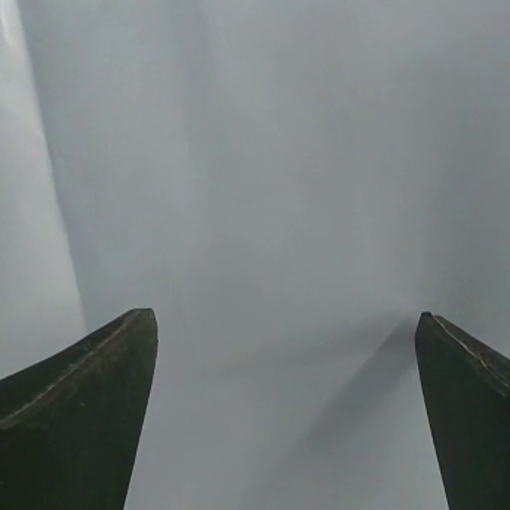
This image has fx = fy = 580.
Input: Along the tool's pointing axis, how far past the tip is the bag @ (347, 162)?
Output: ~0.036 m
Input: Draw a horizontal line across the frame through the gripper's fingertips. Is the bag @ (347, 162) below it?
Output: no
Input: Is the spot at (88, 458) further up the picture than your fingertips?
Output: no
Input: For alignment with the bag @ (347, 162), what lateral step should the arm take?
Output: 0.016 m to the right
